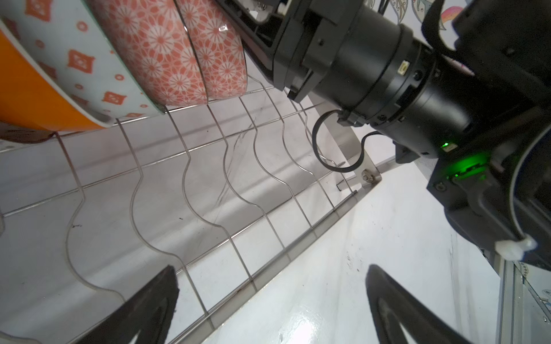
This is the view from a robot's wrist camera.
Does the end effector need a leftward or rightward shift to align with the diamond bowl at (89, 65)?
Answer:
Confirmed: left.
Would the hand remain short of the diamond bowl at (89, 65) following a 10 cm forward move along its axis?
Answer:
No.
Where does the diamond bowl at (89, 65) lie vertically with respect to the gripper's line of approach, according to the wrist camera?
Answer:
8.7 cm up in the tool frame.
